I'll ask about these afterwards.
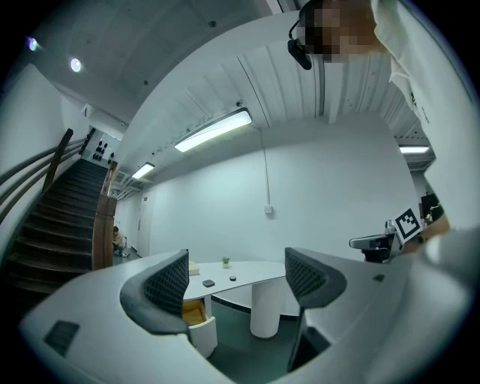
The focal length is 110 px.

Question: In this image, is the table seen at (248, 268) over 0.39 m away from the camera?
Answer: Yes.

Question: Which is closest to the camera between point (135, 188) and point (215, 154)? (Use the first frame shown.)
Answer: point (215, 154)

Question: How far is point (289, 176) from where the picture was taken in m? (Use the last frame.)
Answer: 1.32

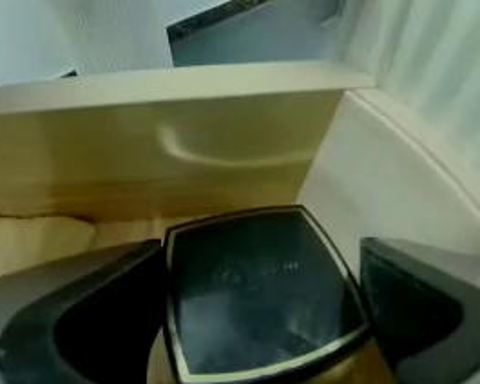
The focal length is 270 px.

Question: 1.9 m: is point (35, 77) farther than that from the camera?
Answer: No.

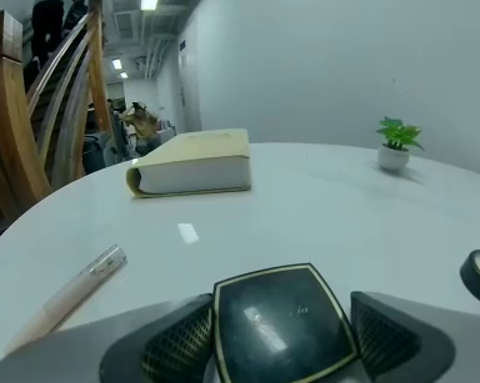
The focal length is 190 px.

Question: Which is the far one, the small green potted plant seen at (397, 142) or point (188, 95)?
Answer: point (188, 95)

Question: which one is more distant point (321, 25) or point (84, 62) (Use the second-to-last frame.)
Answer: point (321, 25)

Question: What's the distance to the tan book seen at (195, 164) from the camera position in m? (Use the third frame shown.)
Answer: 0.23

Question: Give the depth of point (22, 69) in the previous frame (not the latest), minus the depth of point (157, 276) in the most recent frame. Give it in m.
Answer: 0.64

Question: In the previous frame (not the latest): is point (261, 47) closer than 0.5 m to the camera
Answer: No.

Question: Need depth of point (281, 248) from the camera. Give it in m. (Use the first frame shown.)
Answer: 1.14

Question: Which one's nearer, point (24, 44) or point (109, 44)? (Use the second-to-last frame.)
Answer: point (109, 44)

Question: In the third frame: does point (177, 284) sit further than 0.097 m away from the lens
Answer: Yes.

